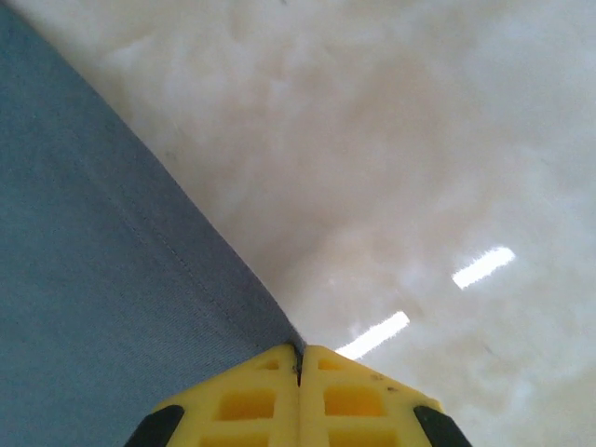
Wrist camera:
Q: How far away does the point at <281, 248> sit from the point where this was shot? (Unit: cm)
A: Around 13.1 cm.
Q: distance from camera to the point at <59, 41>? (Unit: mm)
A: Around 121 mm.
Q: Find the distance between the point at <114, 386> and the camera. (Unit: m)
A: Around 0.150 m.
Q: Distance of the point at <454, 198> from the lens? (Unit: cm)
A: Around 12.0 cm.
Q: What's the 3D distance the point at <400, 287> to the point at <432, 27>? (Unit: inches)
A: Around 3.3 in.
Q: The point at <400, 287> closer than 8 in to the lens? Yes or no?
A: Yes.
